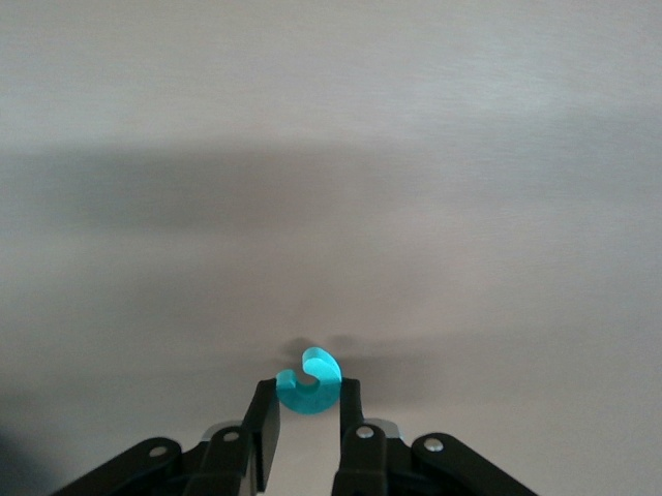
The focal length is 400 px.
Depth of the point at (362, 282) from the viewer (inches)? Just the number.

6.3

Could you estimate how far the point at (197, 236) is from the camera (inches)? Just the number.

6.0

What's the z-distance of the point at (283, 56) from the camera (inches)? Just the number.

5.4

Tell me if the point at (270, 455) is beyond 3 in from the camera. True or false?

true

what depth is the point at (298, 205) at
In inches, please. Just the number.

6.0

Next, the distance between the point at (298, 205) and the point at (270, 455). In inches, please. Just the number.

3.5

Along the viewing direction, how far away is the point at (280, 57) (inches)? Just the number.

5.4

